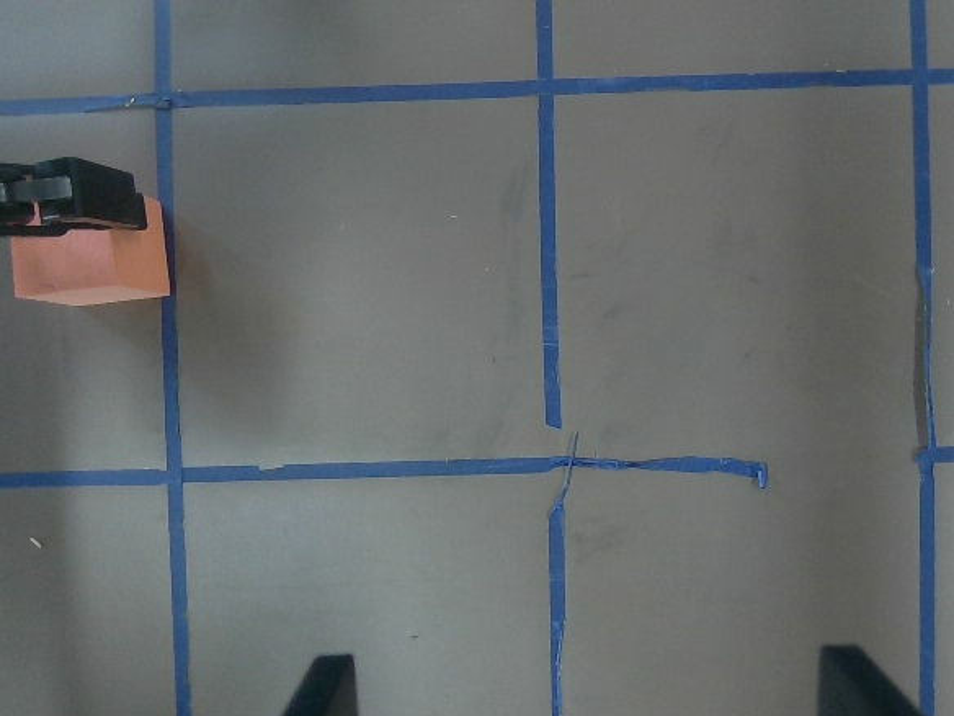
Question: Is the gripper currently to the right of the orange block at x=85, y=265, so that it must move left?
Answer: Yes

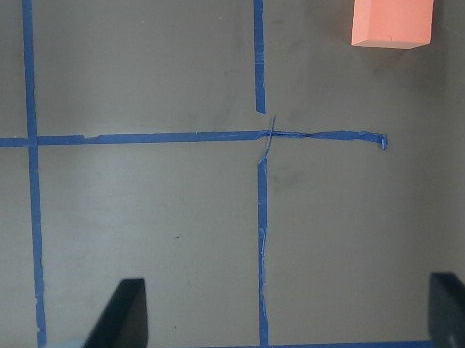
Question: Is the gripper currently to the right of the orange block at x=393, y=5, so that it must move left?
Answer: No

